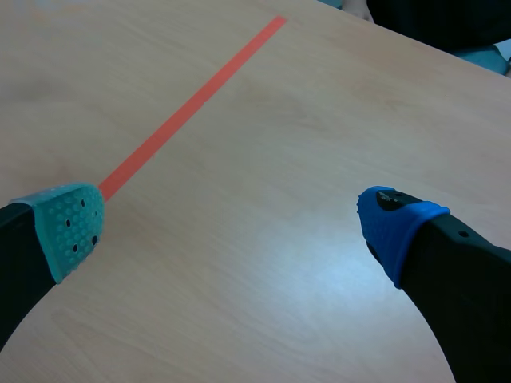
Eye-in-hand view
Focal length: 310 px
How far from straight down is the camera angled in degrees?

31

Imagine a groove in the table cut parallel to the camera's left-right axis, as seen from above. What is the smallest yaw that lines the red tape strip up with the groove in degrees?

60

